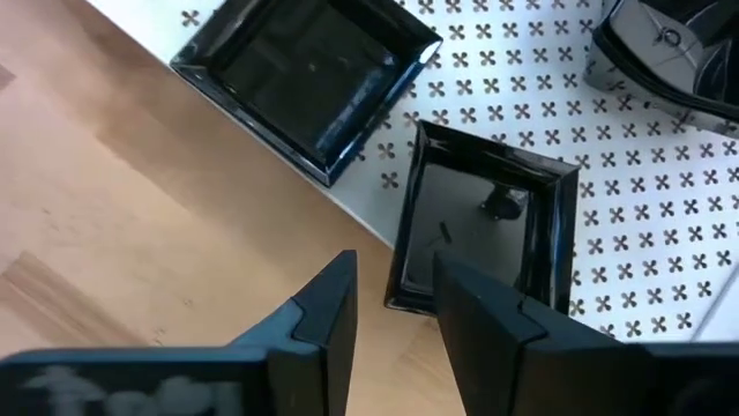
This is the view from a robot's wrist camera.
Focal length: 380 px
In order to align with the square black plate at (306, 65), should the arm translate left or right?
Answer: left
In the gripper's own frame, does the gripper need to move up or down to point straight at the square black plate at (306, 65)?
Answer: up
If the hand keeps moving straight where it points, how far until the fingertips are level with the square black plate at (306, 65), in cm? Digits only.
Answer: 4.3
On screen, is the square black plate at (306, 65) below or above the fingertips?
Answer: above
